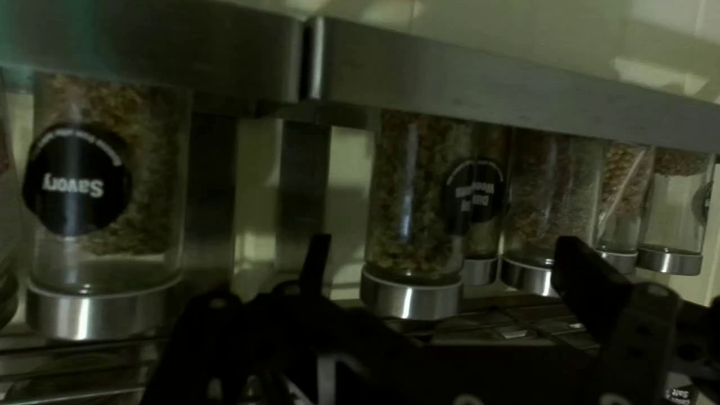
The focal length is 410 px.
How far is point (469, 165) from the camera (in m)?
0.167
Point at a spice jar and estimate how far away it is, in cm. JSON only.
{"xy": [556, 159], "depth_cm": 19.8}
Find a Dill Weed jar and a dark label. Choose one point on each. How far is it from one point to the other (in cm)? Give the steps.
Dill Weed jar: pixel (423, 165), depth ≈ 16.0 cm
Dark label: pixel (76, 184), depth ≈ 11.7 cm
Offset in the image plane ≈ 10.5 cm
Depth offset = 16.0 − 11.7 = 4.3 cm
Straight-line distance = √(offset in the image plane² + depth offset²) = √(10.5² + 4.3²) = 11.3 cm
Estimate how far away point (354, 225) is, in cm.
23.3
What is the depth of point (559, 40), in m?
0.273
